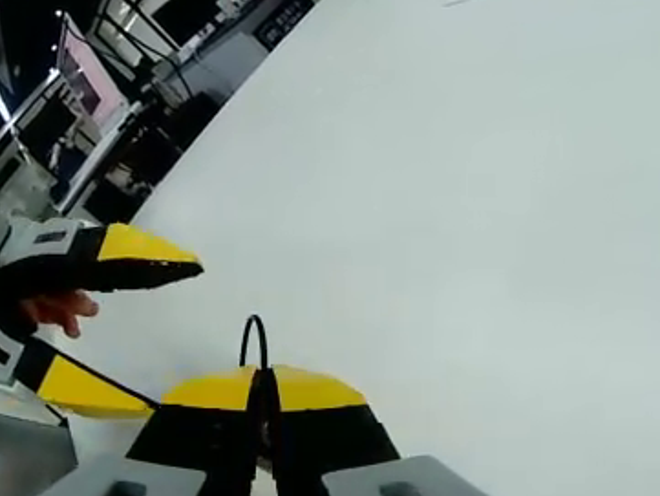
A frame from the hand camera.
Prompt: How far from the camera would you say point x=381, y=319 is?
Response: 18.8 cm

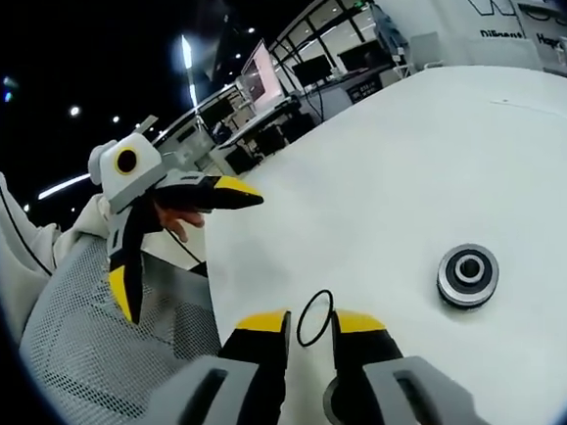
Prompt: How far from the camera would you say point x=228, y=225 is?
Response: 36.5 cm

